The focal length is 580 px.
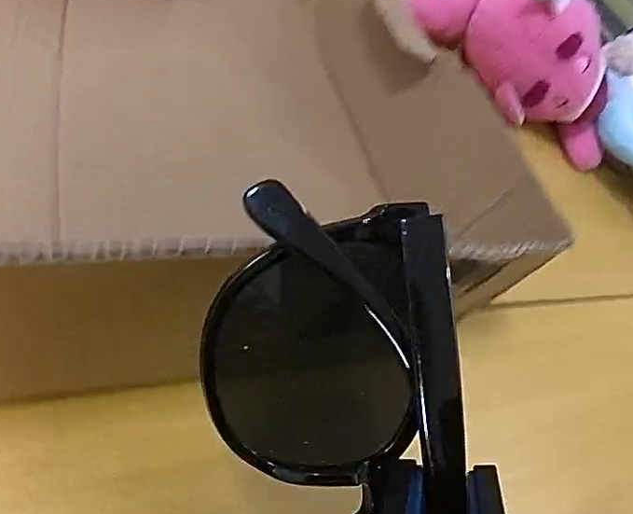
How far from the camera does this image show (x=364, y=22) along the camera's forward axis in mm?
331

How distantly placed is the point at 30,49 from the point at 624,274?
0.442m

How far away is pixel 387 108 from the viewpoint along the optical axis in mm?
308

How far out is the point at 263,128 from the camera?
0.288 meters

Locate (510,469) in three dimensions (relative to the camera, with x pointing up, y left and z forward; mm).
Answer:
(-98, -88, 241)

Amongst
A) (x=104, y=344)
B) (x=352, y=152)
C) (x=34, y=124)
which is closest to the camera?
(x=104, y=344)

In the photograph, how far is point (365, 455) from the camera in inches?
4.95

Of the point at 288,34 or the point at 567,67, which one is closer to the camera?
the point at 288,34

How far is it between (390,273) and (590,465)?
0.220 m

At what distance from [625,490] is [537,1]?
14.50 inches

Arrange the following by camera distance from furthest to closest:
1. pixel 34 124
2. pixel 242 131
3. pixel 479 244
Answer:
pixel 242 131 → pixel 479 244 → pixel 34 124

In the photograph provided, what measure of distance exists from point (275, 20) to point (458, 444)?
1.067 feet

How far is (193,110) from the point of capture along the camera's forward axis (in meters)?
0.271

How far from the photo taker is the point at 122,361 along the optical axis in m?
0.161

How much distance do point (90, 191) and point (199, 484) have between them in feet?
0.390

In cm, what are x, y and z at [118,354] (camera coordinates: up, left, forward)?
(-2.6, 5.7, 15.6)

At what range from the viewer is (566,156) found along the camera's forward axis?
49.1 centimetres

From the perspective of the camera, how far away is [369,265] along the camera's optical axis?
0.415 feet

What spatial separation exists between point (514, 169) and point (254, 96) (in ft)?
0.467

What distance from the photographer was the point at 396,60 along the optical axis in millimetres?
306

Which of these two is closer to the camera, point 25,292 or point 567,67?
point 25,292

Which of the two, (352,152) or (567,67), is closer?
(352,152)

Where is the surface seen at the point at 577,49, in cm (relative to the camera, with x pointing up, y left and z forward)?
(17.4, -20.1, 40.8)
